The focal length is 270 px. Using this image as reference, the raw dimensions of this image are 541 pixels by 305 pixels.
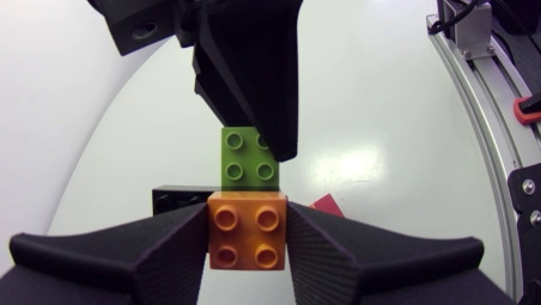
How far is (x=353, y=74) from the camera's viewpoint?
1.229 feet

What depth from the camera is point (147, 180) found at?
17.28 inches

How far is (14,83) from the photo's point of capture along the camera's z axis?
459 millimetres

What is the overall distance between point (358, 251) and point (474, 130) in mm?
293

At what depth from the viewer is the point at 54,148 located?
0.576 metres

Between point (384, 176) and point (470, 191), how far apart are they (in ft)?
0.324

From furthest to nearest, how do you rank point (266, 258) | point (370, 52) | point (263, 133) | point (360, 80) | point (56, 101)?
point (56, 101) > point (370, 52) > point (360, 80) > point (263, 133) > point (266, 258)

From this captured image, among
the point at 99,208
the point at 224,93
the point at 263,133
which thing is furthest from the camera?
the point at 99,208

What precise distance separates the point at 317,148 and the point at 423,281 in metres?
0.294

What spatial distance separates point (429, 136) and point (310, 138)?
14.8 cm

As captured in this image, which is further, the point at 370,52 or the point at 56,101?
the point at 56,101

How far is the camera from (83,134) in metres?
0.673

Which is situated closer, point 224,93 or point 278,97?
point 278,97

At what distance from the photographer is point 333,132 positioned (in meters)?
0.335

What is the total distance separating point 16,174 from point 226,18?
714mm

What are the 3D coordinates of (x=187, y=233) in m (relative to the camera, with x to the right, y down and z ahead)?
(-0.024, 0.025, 0.076)

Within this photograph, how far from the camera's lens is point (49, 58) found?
564 mm

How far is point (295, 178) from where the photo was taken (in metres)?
0.320

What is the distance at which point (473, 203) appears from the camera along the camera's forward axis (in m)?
0.209

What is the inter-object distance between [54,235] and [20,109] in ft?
1.123

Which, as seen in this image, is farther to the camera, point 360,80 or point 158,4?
point 360,80

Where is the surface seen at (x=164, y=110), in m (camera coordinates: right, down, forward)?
(-0.229, -0.090, 0.553)

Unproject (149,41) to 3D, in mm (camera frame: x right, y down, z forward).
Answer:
(-78, -72, 153)
